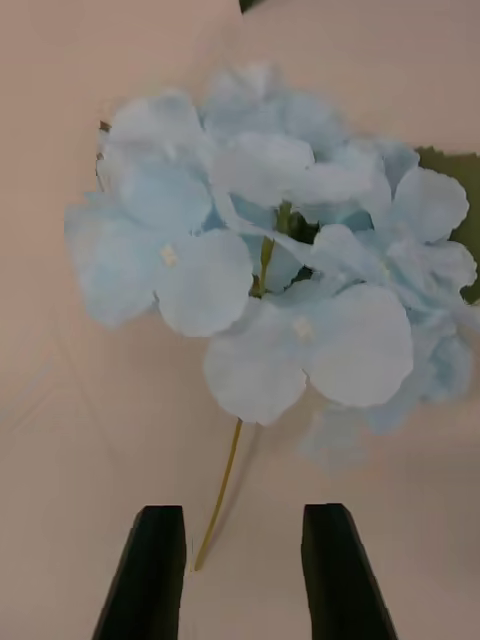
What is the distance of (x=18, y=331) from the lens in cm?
28.4

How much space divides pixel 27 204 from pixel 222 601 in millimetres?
302

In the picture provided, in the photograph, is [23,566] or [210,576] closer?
[210,576]

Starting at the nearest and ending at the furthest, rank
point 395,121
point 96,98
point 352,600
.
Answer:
point 352,600, point 395,121, point 96,98

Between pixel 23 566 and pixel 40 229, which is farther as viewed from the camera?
pixel 23 566

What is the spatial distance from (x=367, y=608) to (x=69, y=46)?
0.937 feet

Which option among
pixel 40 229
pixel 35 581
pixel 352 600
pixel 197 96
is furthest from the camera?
pixel 35 581

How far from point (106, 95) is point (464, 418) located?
10.18 inches

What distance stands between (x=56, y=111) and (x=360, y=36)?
0.175 m

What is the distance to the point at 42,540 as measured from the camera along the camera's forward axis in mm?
325

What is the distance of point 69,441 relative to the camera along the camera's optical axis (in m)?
0.290

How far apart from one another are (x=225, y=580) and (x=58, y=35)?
0.358 m

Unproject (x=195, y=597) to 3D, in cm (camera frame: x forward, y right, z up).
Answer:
(27.9, -2.8, -19.9)

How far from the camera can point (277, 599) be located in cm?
25.5

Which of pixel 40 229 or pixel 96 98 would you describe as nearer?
pixel 96 98

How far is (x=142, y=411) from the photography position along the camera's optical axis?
26.0 centimetres

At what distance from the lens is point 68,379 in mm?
277

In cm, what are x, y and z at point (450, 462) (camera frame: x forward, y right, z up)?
(20.0, 11.0, -7.2)

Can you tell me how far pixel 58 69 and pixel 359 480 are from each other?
29.4 centimetres

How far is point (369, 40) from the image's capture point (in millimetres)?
173

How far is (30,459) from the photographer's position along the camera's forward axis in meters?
0.309

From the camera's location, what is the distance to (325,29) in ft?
0.584

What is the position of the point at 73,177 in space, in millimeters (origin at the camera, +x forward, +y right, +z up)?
(241, -99, 89)
